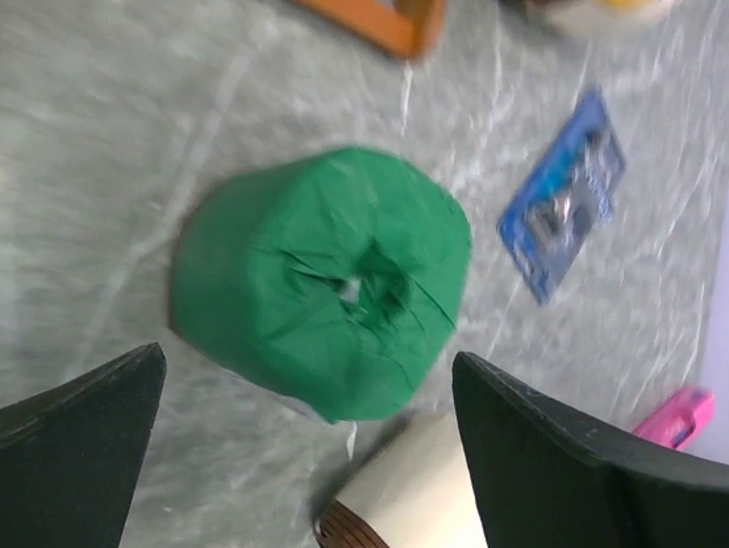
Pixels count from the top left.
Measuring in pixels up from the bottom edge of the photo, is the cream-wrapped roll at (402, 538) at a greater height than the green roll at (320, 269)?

no

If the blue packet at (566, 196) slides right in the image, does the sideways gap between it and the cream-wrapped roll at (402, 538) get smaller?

no

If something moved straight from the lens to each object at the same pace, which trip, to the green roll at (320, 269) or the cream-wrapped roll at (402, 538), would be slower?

the cream-wrapped roll

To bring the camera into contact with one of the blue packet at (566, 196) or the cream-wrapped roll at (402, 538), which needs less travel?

the cream-wrapped roll

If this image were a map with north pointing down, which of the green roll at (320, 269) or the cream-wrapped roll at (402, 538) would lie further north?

the cream-wrapped roll

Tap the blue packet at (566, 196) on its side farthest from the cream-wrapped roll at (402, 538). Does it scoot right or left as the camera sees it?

left

